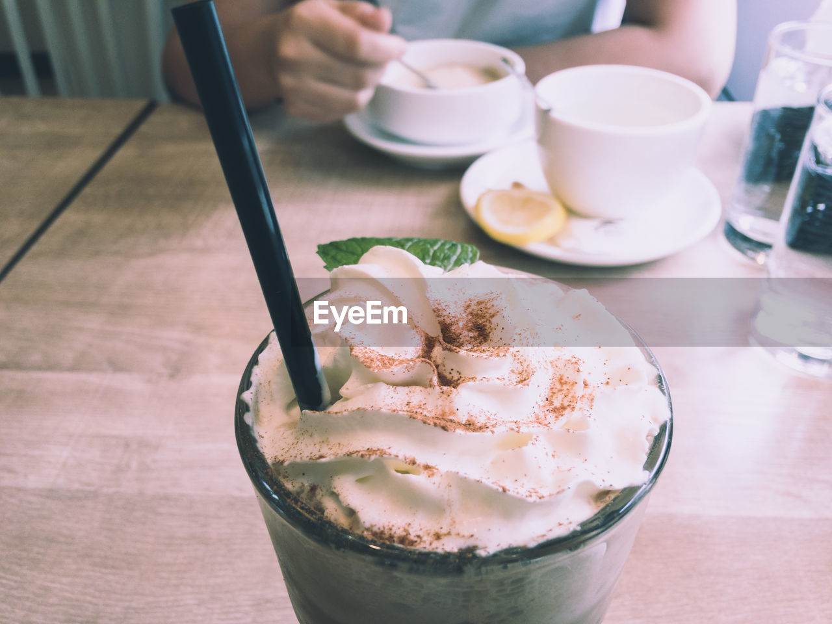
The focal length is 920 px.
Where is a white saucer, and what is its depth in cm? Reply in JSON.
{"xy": [602, 232], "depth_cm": 51.6}
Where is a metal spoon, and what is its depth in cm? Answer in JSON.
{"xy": [526, 84], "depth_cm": 60.2}
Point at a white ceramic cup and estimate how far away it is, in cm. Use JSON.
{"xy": [617, 136], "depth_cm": 48.7}
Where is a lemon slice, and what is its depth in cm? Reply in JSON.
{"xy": [519, 214], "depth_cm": 50.1}
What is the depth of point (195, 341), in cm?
44.9
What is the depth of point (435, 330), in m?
0.321
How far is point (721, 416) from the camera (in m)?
0.407
